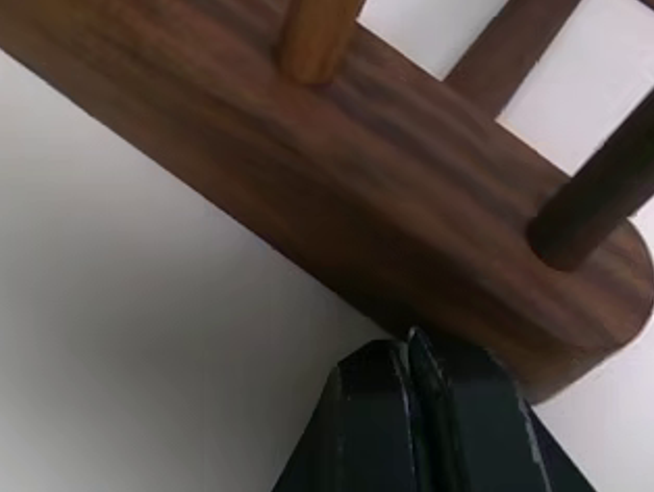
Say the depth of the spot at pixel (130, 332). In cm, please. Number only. 9.5
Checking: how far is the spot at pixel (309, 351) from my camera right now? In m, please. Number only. 0.099
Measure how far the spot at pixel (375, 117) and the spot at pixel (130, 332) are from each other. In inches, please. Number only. 1.5
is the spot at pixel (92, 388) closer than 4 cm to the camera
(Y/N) N
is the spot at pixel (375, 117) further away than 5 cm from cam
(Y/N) Y
